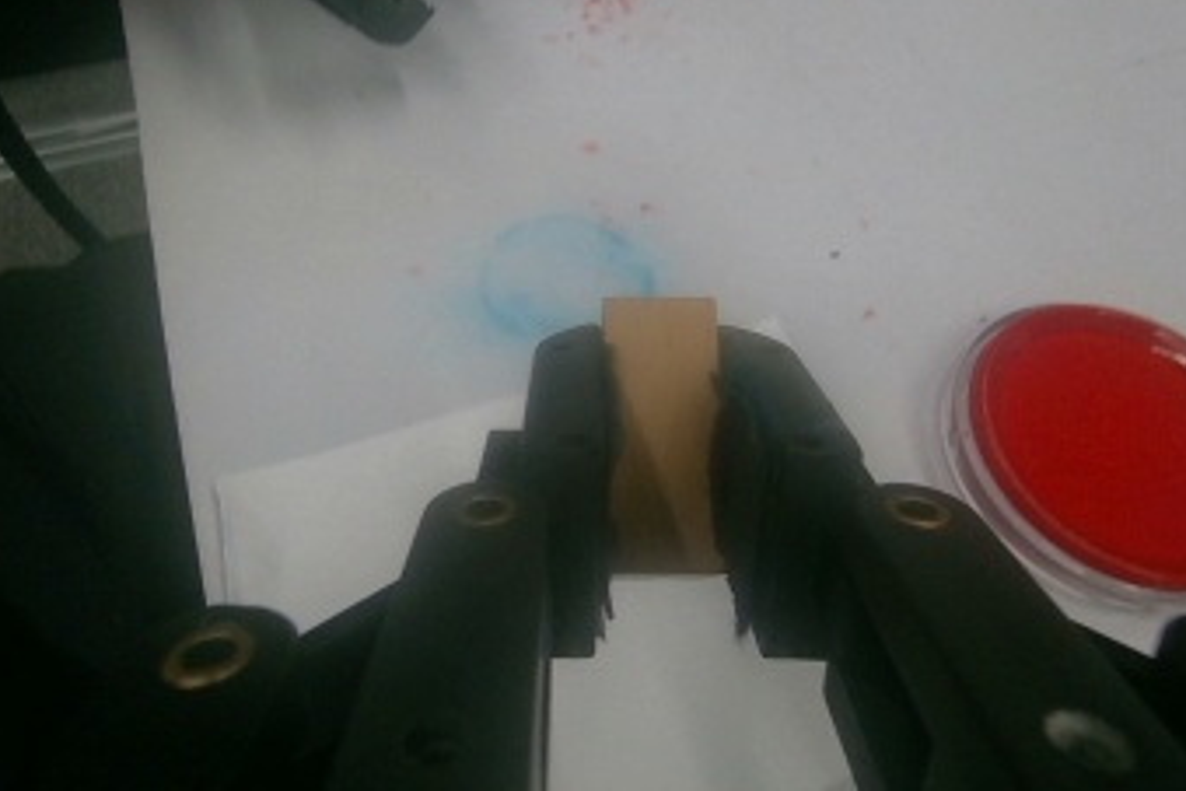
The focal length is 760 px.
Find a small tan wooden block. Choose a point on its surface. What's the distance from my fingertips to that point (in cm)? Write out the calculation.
Where the fingertips would meet: at (656, 429), depth ≈ 11.2 cm
Small tan wooden block: at (655, 327), depth ≈ 10.4 cm
Ahead = object depth - fingertip depth = 10.4 - 11.2 = -0.8 cm
Right of the fingertips ≈ -0.1 cm
Down from the fingertips ≈ -1.5 cm
Total distance = √(ahead² + right² + down²) = √((-0.8)² + (-0.1)² + (-1.5)²) = 1.7 cm
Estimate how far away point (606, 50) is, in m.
0.265
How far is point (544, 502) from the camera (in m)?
0.077
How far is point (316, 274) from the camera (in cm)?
21.1
